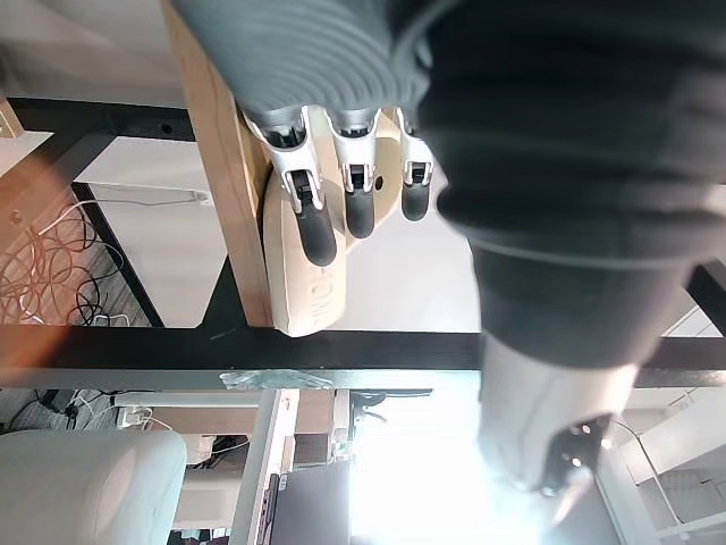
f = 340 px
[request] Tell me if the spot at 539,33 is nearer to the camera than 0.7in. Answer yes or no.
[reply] No
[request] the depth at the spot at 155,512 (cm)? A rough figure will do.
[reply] About 90cm
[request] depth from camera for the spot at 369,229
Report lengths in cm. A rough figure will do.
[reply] About 16cm
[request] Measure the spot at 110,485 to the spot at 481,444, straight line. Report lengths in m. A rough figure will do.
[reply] About 0.99m
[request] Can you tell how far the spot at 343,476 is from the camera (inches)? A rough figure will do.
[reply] About 37in
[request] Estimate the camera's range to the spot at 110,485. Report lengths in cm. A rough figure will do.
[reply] About 74cm
